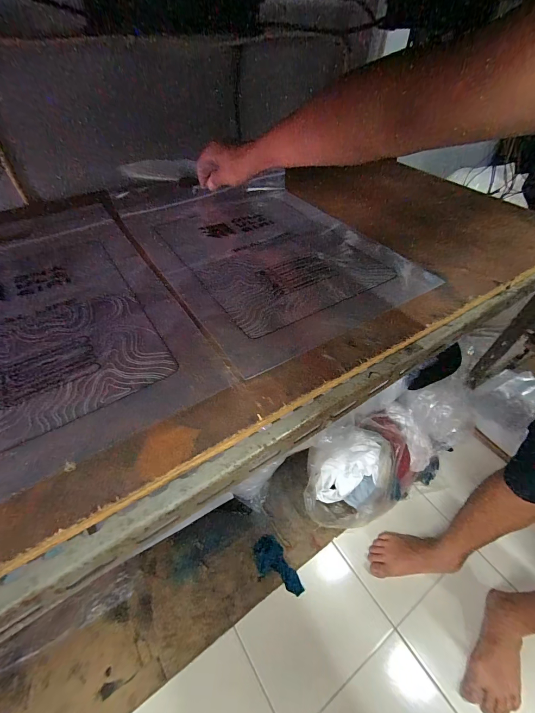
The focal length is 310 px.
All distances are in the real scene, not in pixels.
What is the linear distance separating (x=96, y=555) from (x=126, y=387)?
131 mm

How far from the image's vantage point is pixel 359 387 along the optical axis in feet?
1.04

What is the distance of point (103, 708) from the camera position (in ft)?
2.01

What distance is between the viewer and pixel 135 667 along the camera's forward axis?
2.137ft

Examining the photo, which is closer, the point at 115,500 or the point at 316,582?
the point at 115,500

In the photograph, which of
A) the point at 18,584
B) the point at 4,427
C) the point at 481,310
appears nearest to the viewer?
the point at 18,584

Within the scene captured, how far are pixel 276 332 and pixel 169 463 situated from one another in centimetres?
17.2

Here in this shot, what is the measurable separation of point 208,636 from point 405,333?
78.8 cm

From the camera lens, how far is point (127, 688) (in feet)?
2.06

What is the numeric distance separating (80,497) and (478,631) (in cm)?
91.0

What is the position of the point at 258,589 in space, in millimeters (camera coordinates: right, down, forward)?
(-21, 567, 752)

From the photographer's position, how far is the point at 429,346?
363 mm

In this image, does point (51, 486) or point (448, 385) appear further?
point (448, 385)

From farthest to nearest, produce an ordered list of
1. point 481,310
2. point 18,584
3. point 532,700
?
point 532,700 → point 481,310 → point 18,584

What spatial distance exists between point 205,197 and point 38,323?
1.167 ft

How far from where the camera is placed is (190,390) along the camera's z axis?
0.937 ft

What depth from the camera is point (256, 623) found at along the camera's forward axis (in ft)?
2.32

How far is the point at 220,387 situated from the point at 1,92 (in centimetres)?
59.9

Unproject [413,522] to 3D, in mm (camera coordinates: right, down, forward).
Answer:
(410, 468, 875)

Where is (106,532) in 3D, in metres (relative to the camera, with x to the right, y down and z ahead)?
(-0.116, 0.127, 0.223)

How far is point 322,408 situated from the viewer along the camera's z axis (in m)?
0.30

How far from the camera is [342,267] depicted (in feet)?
1.39
